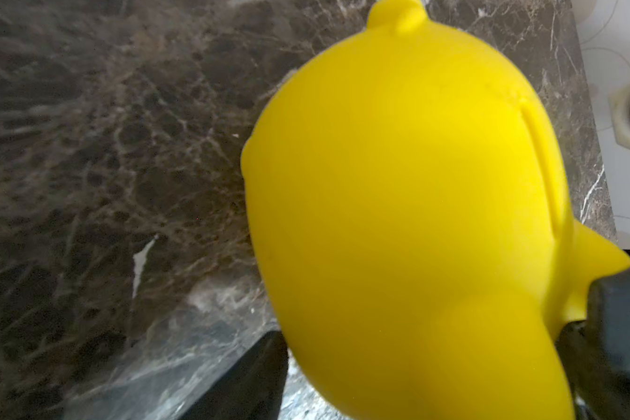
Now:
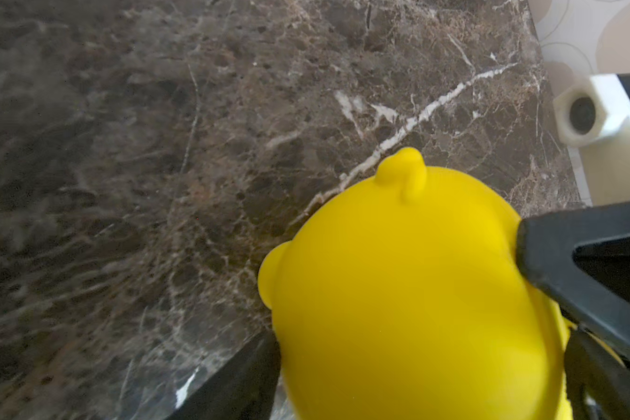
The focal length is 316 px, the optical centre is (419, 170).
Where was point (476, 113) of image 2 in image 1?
[482, 12]
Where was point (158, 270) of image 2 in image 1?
[100, 123]
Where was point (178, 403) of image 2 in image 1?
[136, 268]
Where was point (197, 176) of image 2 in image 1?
[141, 24]
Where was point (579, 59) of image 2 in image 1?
out of view
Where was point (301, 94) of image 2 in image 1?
out of view
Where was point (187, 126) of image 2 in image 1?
out of view
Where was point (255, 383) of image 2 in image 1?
on the gripper
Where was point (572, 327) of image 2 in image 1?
moved
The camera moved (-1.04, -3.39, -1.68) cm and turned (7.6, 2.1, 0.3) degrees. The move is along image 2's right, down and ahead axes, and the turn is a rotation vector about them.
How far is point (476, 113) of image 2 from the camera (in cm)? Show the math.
Match in image 1: (482, 12)
Lens distortion: small, but non-square pixels can throw off triangulation
Depth ≈ 26.8 cm
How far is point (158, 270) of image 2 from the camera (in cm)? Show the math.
Match in image 1: (100, 123)
Lens distortion: small, but non-square pixels can throw off triangulation
Depth ≈ 11.3 cm
